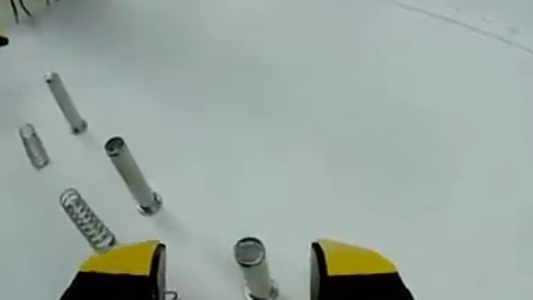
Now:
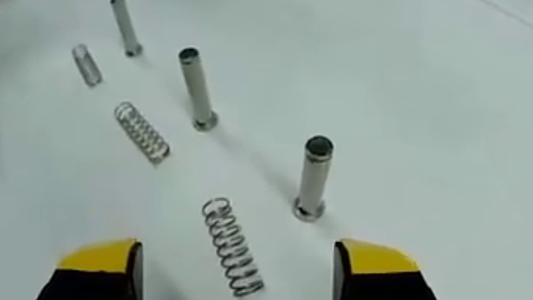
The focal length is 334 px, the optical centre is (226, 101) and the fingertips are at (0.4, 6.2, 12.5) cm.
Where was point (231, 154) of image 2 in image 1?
[177, 238]
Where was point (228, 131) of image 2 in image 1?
[172, 214]
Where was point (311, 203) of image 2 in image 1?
[260, 289]
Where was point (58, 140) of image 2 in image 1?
[11, 229]
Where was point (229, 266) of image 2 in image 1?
out of view
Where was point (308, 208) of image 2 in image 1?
[258, 294]
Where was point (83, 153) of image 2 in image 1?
[35, 242]
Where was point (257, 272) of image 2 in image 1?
out of view
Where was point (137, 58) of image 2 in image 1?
[82, 135]
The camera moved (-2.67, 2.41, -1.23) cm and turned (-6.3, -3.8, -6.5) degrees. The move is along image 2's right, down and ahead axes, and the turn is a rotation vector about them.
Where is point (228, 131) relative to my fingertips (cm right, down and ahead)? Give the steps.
In image 1: (172, 214)
Lens distortion: small
With the camera's turn undone = (172, 214) rotated by (6.3, 3.8, 6.5) degrees = (186, 168)
Disparity in x = 186 - 228 = -42 px
Pixels from centre = 186 - 226 = -40 px
Depth = (focal length · move right - pixels from centre · move ahead) / disparity = (334 · (-2.67) - (-40) · (-1.23)) / (-42) = (-891.78 - 49.2) / (-42) = -940.98 / (-42) = 22.4 cm
Right of the camera = (x - centre x) · depth / focal length = (228 - 226) · 22.4 / 334 = 0.1 cm
Down from the camera = (y - centre y) · depth / focal length = (131 - 101) · 22.4 / 334 = 2.0 cm
Offset = (right, down, depth) - fingertips = (0.1, 2.0, 22.4) - (0.4, 6.2, 12.5) = (-0.3, -4.2, 9.9) cm
Is that point where the fingertips would close? no
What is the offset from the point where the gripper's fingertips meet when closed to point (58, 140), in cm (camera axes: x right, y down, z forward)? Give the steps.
In image 1: (11, 229)
Lens distortion: too large to triangulate
Estimated depth ≈ 22.4 cm
Right of the camera ≈ -12.4 cm
Down from the camera ≈ 2.9 cm
Offset = (right, down, depth) - fingertips = (-12.4, 2.9, 22.4) - (0.4, 6.2, 12.5) = (-12.8, -3.3, 9.9) cm
Is that point where the fingertips would close? no
